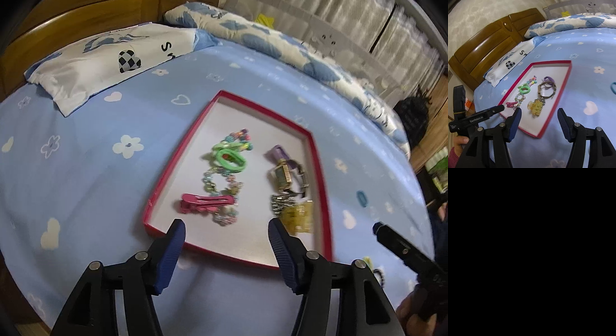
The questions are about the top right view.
Q1. between the red-rimmed white tray seen at column 564, row 85 and the pink hair clip seen at column 511, row 104 which is further from camera
Options: the red-rimmed white tray | the pink hair clip
A1. the pink hair clip

Q2. how far the watch seen at column 546, row 90 from the wooden headboard seen at column 485, row 51
Options: 87.8 centimeters | 171.3 centimeters
A2. 87.8 centimeters

Q3. depth of the watch seen at column 546, row 90
Options: 26.2 centimeters | 18.2 centimeters
A3. 26.2 centimeters

Q4. The wooden headboard seen at column 485, row 51 is less than 50 centimeters from camera, true?
Options: No | Yes
A4. No

Q5. between the spot at pixel column 536, row 39 and the spot at pixel column 494, row 110 which is further from camera
Options: the spot at pixel column 494, row 110 | the spot at pixel column 536, row 39
A5. the spot at pixel column 536, row 39

Q6. What depth does the camera see the spot at pixel column 535, row 129 at?
Options: 18.2 centimeters | 9.1 centimeters
A6. 18.2 centimeters

